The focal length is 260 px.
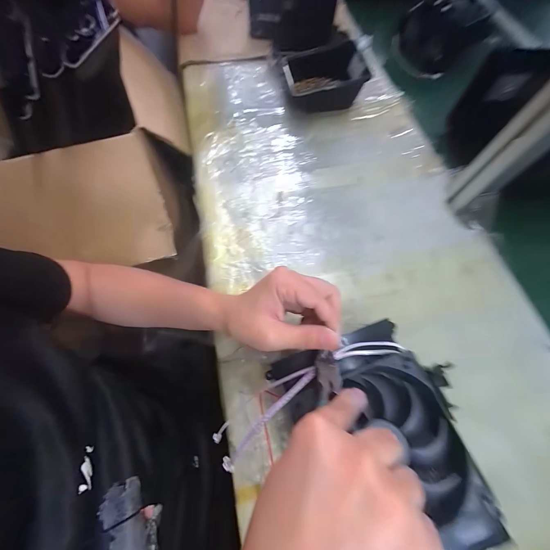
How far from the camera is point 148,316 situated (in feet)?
1.087

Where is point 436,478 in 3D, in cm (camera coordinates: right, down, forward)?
(12.6, 15.8, 20.1)

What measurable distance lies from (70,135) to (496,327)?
711 millimetres

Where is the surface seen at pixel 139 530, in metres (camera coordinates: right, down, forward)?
(-0.107, 0.201, 0.204)

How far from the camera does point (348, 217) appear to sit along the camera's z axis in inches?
15.53

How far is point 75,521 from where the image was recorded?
0.543 ft

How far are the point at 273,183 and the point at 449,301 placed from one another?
0.310 m

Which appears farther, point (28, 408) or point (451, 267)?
point (451, 267)

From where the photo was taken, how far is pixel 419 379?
224 mm

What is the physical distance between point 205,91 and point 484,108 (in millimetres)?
500

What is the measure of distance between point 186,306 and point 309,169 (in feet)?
0.984

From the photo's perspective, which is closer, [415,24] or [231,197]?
[231,197]

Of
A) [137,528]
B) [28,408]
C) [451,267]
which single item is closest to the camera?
[28,408]

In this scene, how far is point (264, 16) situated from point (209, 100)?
0.230 meters

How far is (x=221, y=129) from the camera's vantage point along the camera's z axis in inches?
18.37

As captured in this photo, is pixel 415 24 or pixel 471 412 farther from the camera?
pixel 415 24

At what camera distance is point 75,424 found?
19.7cm

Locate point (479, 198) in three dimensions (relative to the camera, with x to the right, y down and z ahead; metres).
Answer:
(0.300, -0.112, 0.378)

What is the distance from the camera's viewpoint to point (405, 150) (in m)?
0.452

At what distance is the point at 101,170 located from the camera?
396mm

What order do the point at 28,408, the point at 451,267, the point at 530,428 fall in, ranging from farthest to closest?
1. the point at 451,267
2. the point at 530,428
3. the point at 28,408

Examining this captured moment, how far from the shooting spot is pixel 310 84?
51.9cm

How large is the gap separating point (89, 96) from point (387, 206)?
1.606 feet
